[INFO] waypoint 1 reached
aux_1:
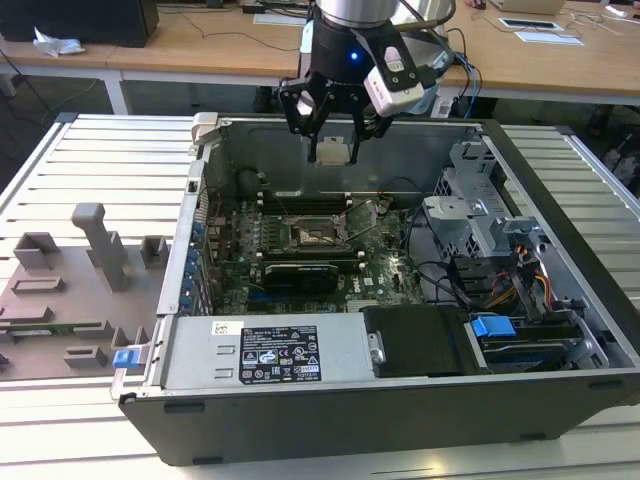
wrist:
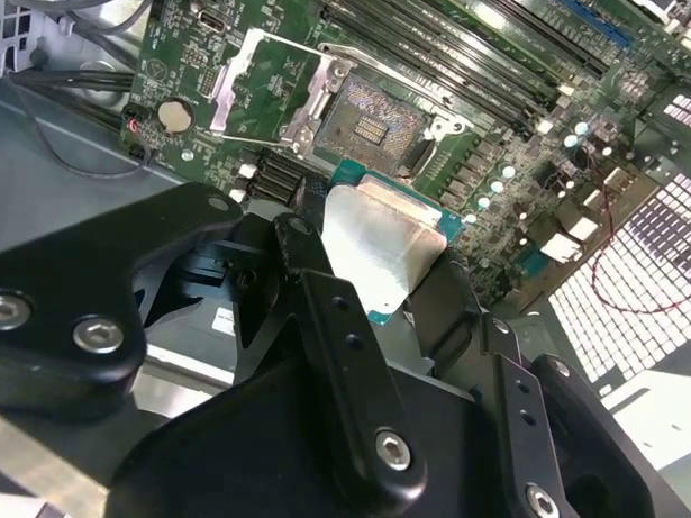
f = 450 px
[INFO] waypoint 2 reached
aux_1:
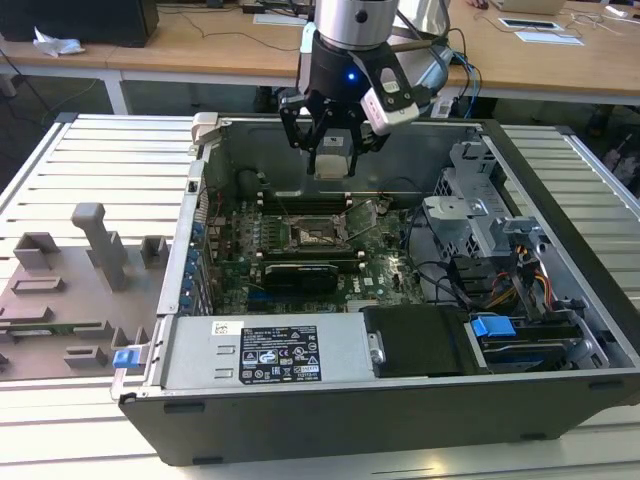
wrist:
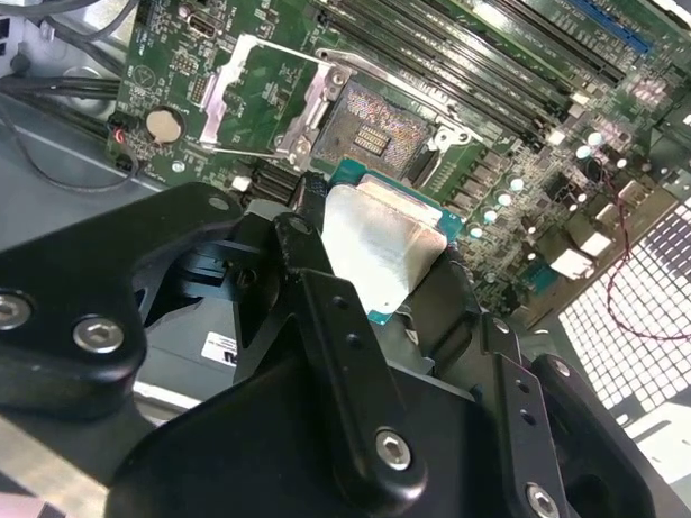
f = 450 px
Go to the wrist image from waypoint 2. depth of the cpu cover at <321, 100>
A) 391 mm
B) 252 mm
B) 252 mm
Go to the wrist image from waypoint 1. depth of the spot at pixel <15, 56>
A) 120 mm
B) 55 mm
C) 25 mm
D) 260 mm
D) 260 mm
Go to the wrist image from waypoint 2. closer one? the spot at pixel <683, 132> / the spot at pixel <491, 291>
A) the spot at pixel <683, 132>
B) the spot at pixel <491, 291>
A) the spot at pixel <683, 132>
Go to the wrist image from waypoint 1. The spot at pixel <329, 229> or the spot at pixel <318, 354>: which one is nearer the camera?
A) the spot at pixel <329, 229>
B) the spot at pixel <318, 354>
B) the spot at pixel <318, 354>
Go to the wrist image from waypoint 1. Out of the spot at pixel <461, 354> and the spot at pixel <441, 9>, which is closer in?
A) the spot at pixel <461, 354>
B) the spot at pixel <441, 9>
A) the spot at pixel <461, 354>
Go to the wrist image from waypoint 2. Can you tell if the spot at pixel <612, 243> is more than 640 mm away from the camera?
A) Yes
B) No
B) No
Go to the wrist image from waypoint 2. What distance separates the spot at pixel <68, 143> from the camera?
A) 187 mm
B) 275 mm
B) 275 mm
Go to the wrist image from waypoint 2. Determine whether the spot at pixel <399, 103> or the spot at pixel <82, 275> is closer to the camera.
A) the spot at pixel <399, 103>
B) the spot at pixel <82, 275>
B) the spot at pixel <82, 275>
